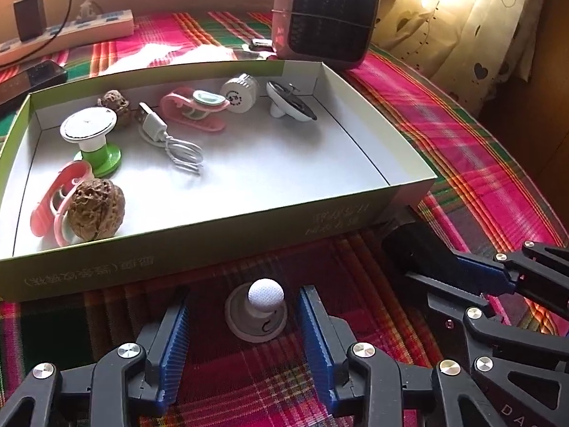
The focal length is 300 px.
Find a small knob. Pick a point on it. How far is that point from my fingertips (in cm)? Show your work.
Where the fingertips would meet: at (244, 295), depth ≈ 13.1 cm
Small knob: at (266, 294), depth ≈ 10.0 cm
Ahead = object depth − fingertip depth = 10.0 − 13.1 = -3.1 cm
Right of the fingertips ≈ 0.8 cm
Down from the fingertips ≈ -0.8 cm
Straight-line distance = √(ahead² + right² + down²) = √((-3.1)² + 0.8² + (-0.8)²) = 3.3 cm
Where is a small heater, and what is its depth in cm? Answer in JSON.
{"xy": [324, 18], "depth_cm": 25.3}
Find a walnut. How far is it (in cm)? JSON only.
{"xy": [98, 210], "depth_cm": 11.9}
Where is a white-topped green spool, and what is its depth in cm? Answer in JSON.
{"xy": [94, 141], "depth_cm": 14.6}
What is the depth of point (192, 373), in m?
0.107
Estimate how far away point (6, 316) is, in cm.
10.4
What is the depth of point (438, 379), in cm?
5.9
